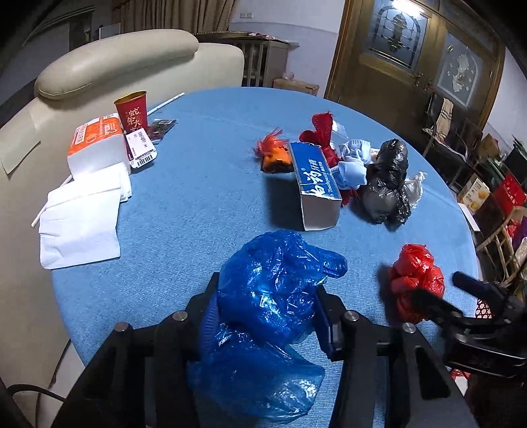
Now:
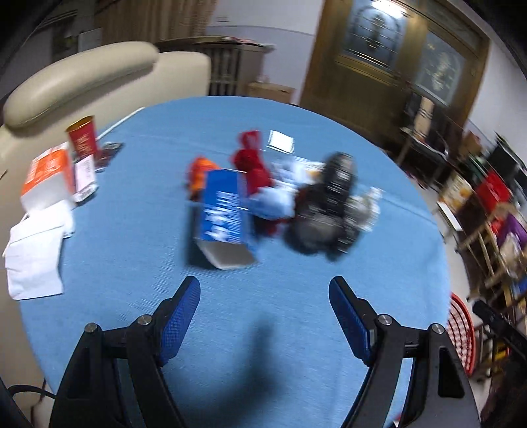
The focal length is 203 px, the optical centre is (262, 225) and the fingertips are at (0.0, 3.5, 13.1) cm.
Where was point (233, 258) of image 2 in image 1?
[322, 219]
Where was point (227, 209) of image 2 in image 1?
[321, 174]
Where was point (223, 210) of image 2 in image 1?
[318, 174]
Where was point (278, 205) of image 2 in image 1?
[358, 175]
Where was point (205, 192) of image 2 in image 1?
[296, 159]
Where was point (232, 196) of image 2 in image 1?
[320, 164]
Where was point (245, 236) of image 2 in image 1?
[338, 197]
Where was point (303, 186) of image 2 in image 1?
[368, 164]
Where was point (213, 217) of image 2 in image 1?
[313, 178]
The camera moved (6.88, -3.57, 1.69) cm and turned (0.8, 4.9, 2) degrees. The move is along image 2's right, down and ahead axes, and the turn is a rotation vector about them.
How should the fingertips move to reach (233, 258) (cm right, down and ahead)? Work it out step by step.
Same point in image 1: (322, 219)
Lens distortion: small
With the camera's turn undone = (322, 219) rotated by (-0.8, -4.9, -2) degrees = (303, 220)
Parallax in x = 303 − 233 = 70 px
Pixels from centre = 303 − 262 = 41 px
Depth = (focal length × move right − pixels from centre × move ahead) ÷ parallax = (203 × 6.88 − 41 × 1.69) ÷ 70 = (1396.64 − 69.29) ÷ 70 = 1327.35 ÷ 70 = 19.0 cm
Right of the camera = (x − centre x) × depth ÷ focal length = (233 − 262) × 19.0 ÷ 203 = -2.7 cm
Down from the camera = (y − centre y) × depth ÷ focal length = (258 − 225) × 19.0 ÷ 203 = 3.1 cm
Offset = (right, down, depth) − fingertips = (-2.7, 3.1, 19.0) − (0.0, 3.5, 13.1) = (-2.7, -0.4, 5.9) cm
Is that point where the fingertips would close? no
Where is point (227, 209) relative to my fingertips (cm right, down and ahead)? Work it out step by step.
Same point in image 1: (321, 174)
Lens distortion: small
With the camera's turn undone = (321, 174) rotated by (-0.8, -4.9, -2) degrees = (301, 176)
Parallax in x = 301 − 227 = 74 px
Pixels from centre = 301 − 262 = 39 px
Depth = (focal length × move right − pixels from centre × move ahead) ÷ parallax = (203 × 6.88 − 39 × 1.69) ÷ 74 = (1396.64 − 65.91) ÷ 74 = 1330.73 ÷ 74 = 18.0 cm
Right of the camera = (x − centre x) × depth ÷ focal length = (227 − 262) × 18.0 ÷ 203 = -3.1 cm
Down from the camera = (y − centre y) × depth ÷ focal length = (209 − 225) × 18.0 ÷ 203 = -1.4 cm
Offset = (right, down, depth) − fingertips = (-3.1, -1.4, 18.0) − (0.0, 3.5, 13.1) = (-3.1, -4.9, 4.9) cm
Is that point where the fingertips would close? no
